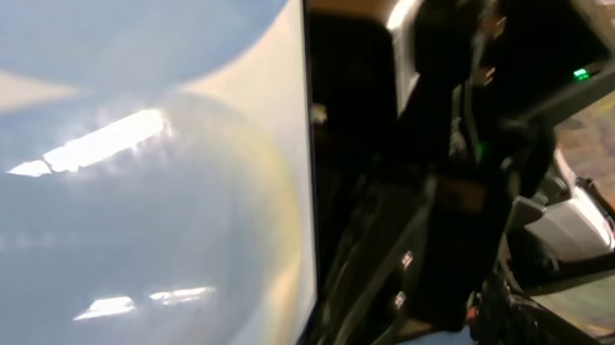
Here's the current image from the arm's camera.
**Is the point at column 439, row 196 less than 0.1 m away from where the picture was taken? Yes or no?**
no

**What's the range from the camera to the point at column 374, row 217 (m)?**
0.121 m

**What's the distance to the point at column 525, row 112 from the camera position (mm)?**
179 mm

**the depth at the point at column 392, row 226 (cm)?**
11.8 cm

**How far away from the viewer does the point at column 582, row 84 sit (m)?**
0.167 m

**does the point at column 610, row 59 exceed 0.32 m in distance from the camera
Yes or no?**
no

